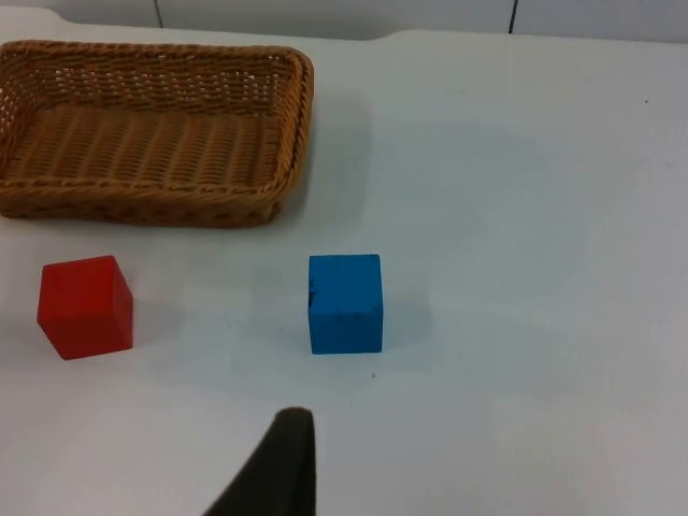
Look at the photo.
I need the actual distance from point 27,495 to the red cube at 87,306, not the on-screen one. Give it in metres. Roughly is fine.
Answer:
Somewhere around 0.12 metres.
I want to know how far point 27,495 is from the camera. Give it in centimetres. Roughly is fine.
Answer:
It's 40 centimetres away.
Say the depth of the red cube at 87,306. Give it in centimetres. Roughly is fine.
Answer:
42 centimetres or so.
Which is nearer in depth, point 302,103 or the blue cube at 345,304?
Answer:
That's the blue cube at 345,304.
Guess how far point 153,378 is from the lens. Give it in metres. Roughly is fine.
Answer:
0.45 metres or so.
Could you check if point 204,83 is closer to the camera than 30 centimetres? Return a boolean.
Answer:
false
